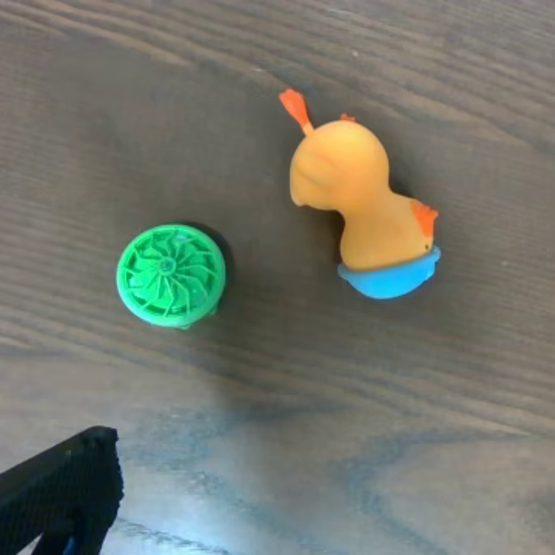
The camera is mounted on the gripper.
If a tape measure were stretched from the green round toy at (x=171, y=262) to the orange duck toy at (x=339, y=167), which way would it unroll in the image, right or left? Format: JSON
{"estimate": "right"}
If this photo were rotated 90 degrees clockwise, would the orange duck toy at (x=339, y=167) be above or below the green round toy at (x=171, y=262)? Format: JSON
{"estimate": "below"}
